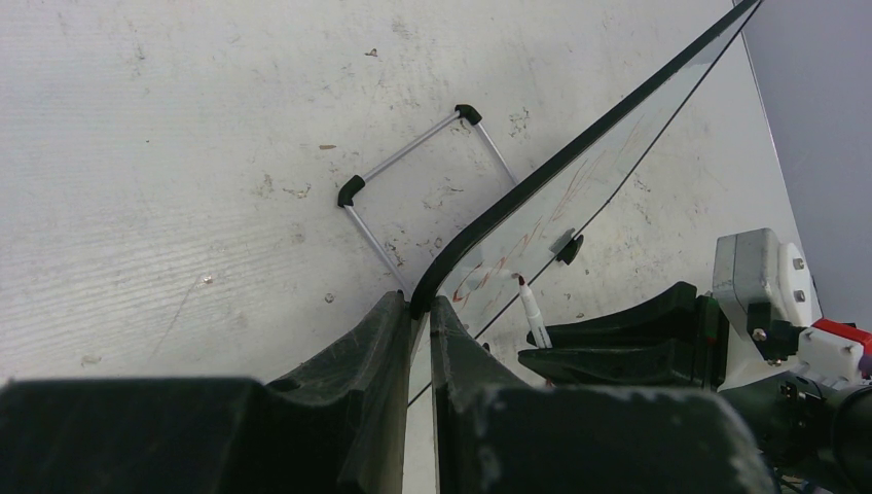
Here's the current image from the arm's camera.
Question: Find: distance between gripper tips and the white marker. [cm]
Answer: 18

